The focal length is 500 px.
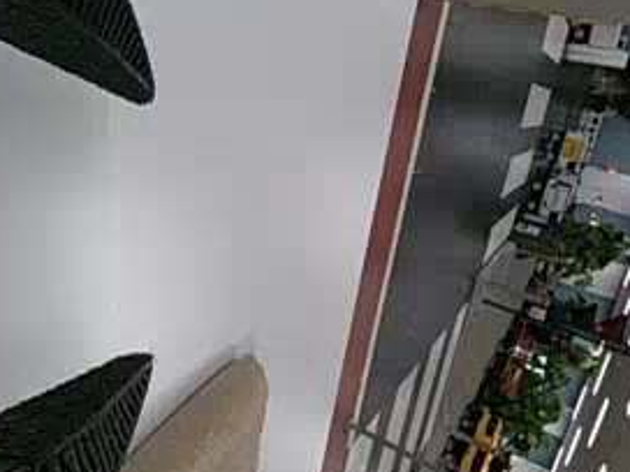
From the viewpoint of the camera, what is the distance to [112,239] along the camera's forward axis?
0.266 metres

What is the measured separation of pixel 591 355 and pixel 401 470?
7777 mm

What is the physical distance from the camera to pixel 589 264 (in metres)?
8.115

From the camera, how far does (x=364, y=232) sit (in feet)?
1.852

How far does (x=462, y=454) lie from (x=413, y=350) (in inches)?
175.86

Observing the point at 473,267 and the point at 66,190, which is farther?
the point at 473,267

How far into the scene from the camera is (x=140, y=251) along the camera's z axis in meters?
0.285

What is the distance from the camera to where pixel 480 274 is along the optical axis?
21.335 ft

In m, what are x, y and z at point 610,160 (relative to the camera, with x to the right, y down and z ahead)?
(7.416, -1.892, 11.990)

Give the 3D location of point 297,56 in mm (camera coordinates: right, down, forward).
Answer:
(-12, -127, 353)

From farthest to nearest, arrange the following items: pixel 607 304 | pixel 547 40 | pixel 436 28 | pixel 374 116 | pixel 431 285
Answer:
pixel 607 304 → pixel 547 40 → pixel 431 285 → pixel 436 28 → pixel 374 116

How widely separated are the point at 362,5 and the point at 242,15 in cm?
14.8

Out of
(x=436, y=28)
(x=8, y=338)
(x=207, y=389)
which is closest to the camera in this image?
(x=8, y=338)

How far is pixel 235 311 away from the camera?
1.265ft

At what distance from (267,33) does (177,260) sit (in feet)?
0.501

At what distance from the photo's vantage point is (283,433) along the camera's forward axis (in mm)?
545

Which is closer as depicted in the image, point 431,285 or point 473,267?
point 431,285

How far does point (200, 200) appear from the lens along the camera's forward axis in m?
0.315

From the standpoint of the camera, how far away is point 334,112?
421mm

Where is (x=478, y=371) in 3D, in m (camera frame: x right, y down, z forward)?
(3.072, 2.544, 9.244)

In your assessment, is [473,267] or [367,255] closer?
[367,255]

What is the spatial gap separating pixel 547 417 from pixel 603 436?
188.8 cm

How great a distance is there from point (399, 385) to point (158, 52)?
4.622m
